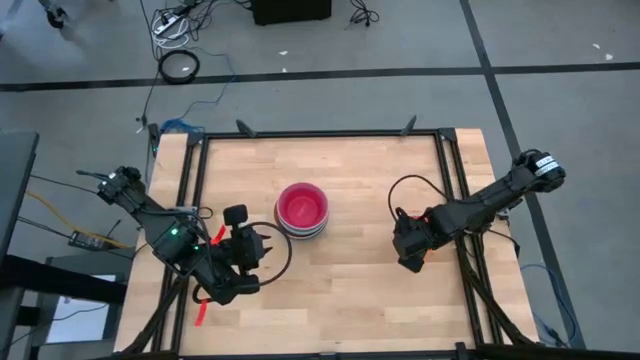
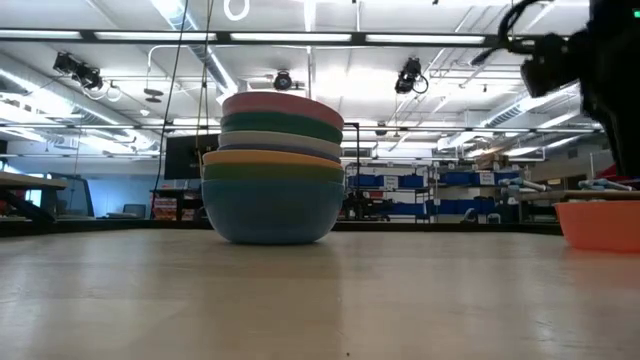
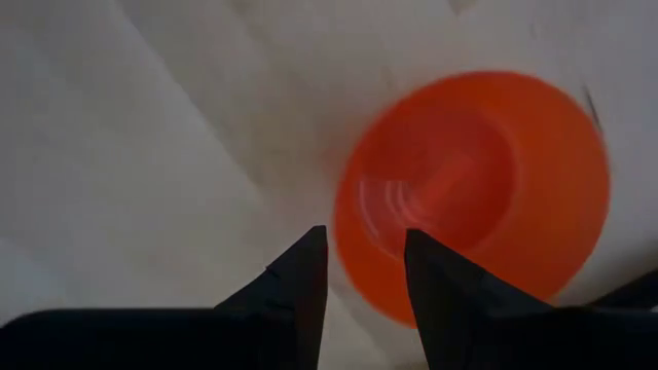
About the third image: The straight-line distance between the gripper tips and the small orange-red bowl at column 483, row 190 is 104 mm.
